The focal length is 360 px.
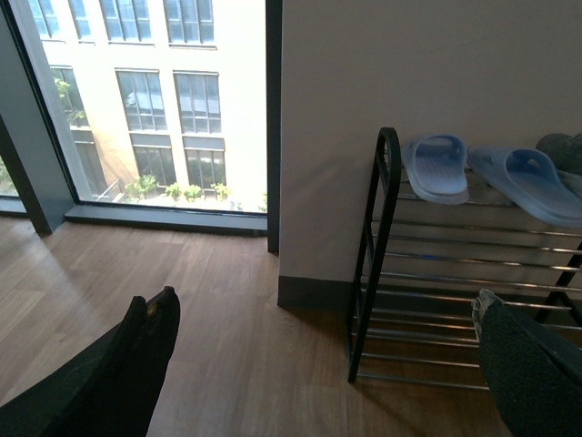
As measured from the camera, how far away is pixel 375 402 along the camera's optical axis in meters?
0.732

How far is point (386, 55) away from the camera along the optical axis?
0.556 metres

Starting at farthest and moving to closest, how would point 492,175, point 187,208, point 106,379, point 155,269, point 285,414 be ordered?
point 187,208 → point 155,269 → point 285,414 → point 492,175 → point 106,379

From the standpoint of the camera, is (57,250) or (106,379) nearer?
(106,379)

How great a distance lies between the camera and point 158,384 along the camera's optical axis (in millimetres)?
85

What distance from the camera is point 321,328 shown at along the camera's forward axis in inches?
34.50

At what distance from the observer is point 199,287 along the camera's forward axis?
3.320ft

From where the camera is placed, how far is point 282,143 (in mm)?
663

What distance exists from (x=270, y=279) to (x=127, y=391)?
3.177ft

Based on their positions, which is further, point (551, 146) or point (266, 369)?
point (266, 369)

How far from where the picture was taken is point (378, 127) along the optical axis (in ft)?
2.023

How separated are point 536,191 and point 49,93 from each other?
1385 millimetres

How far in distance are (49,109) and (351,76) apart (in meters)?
1.116

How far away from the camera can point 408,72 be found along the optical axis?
0.564 m

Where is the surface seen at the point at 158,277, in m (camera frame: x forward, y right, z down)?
(1.060, -0.387, 0.158)

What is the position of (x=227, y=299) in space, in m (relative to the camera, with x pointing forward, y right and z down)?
(0.970, -0.168, 0.203)

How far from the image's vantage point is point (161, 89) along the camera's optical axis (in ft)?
3.821

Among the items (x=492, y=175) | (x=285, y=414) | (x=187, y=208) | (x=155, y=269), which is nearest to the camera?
(x=492, y=175)

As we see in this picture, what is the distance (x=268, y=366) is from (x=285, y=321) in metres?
0.128

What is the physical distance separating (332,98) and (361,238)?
29.5 cm

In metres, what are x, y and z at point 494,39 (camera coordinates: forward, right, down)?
(0.526, 0.298, -0.269)

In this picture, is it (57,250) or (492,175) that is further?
(57,250)

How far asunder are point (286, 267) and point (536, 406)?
2.473ft
